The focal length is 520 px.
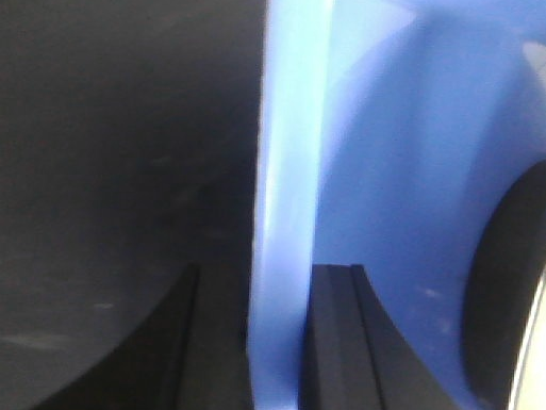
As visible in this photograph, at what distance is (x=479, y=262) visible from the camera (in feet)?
0.630

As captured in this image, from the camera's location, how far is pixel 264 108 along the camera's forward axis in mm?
87

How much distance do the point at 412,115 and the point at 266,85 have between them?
100 millimetres

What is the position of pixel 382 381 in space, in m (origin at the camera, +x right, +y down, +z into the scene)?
(0.015, 0.025, 0.076)

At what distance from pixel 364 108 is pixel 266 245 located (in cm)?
8.9

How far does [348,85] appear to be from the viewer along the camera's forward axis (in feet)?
0.520

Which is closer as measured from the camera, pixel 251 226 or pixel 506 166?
pixel 506 166

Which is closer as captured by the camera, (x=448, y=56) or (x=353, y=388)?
(x=353, y=388)

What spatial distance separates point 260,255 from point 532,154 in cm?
14.3

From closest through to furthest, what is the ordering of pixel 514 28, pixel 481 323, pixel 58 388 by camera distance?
1. pixel 514 28
2. pixel 481 323
3. pixel 58 388

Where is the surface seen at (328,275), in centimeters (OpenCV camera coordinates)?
(1.0, 1.3, 9.9)

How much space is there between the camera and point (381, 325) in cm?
8.9

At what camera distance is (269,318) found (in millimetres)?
92

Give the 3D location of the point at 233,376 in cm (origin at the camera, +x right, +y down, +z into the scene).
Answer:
(-0.6, 2.6, 8.1)

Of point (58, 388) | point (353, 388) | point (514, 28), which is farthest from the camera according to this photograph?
point (58, 388)

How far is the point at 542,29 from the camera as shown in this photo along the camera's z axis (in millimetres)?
159

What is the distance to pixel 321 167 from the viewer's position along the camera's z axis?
6.40 inches

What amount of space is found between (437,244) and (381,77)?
0.212ft

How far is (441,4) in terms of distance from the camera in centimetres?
14.8

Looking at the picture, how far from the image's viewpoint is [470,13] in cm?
15.2

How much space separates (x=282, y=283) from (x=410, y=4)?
0.099 m

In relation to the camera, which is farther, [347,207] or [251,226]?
[251,226]
